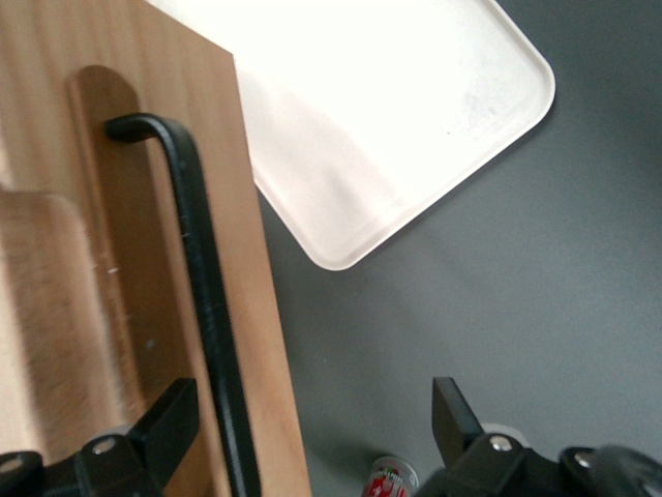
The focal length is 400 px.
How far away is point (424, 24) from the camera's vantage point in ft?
1.144

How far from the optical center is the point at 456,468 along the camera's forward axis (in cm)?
8.6

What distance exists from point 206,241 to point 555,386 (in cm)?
35.2

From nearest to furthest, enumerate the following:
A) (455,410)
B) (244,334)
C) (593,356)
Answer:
(455,410)
(244,334)
(593,356)

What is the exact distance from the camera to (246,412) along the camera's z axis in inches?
6.15

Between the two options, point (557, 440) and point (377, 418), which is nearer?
point (557, 440)

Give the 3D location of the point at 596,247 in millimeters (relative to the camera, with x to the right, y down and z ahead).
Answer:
(219, -1, 333)

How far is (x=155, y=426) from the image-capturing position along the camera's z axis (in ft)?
0.368

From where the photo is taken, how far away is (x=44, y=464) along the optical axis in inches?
4.62

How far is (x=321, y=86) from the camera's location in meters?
0.389

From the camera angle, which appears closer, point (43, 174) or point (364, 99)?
point (43, 174)

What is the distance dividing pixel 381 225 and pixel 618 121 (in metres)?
0.210

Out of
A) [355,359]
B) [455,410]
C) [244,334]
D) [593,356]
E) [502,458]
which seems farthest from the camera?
[355,359]

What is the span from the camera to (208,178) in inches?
8.09

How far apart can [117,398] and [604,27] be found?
1.315ft

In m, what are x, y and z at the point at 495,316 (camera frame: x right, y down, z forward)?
(0.149, 0.063, 0.369)

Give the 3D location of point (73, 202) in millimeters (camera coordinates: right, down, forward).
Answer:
(-89, -16, 135)

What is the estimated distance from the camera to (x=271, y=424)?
0.224 m

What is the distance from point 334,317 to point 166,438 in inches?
12.29

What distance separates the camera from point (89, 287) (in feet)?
0.448

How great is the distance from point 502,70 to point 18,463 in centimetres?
38.1

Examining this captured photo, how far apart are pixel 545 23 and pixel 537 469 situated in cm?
34.8

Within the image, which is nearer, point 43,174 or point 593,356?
point 43,174
